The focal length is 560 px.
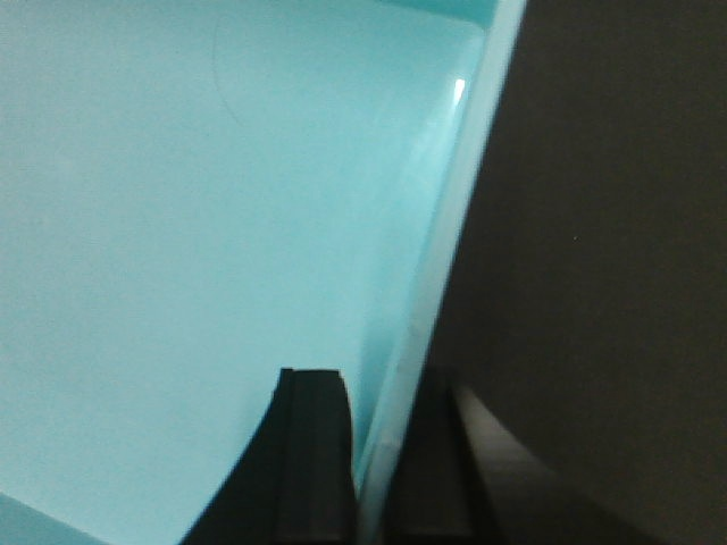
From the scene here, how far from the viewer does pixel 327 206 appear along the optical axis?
19.7 cm

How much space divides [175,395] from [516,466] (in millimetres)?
144

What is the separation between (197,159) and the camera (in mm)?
204

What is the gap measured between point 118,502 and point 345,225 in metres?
0.122

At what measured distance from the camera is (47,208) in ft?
0.699

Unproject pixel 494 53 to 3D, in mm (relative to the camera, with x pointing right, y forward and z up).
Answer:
(43, 182, 65)

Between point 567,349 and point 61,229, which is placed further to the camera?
point 567,349

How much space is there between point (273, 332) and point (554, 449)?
0.892 feet

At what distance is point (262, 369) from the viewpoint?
7.64 inches

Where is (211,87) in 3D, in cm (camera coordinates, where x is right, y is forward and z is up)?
(-5.5, 20.6, 6.1)

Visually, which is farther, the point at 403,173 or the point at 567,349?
the point at 567,349

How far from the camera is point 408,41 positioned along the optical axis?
0.636 ft

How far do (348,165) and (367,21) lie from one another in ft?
0.168

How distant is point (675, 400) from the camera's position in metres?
0.389

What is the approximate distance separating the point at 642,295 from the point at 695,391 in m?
0.073

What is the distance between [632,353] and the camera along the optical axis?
1.323 ft

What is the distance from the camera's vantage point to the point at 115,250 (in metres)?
0.205

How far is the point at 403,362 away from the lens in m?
0.103

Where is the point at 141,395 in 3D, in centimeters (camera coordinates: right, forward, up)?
(-7.6, 19.5, -4.9)

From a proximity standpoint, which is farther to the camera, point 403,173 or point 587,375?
point 587,375

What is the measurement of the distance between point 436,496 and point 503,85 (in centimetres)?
36.4
